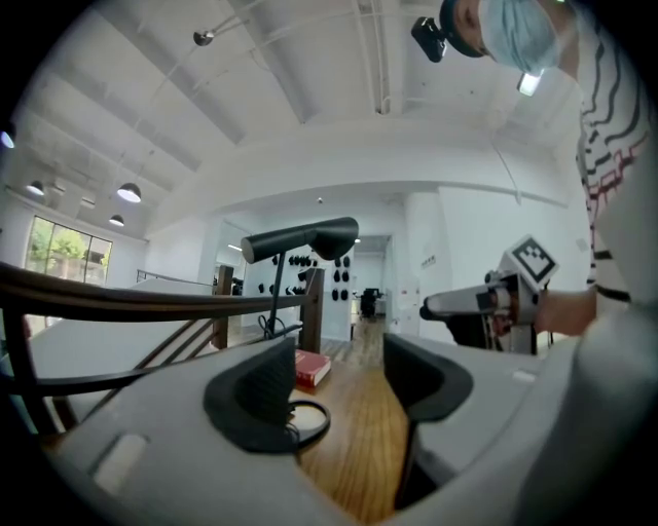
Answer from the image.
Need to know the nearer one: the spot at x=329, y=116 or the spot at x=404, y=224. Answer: The spot at x=329, y=116 is nearer.
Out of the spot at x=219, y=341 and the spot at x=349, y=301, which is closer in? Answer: The spot at x=219, y=341 sits closer.
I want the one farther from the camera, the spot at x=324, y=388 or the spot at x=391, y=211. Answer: Looks like the spot at x=391, y=211.
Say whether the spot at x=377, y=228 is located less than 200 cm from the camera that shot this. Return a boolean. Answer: false
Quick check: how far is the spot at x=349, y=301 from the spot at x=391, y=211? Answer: About 226 cm apart.
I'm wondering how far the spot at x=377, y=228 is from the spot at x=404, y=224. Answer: Best guess: 62 cm.
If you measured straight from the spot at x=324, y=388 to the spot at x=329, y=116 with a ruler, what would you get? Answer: It's about 292 cm.
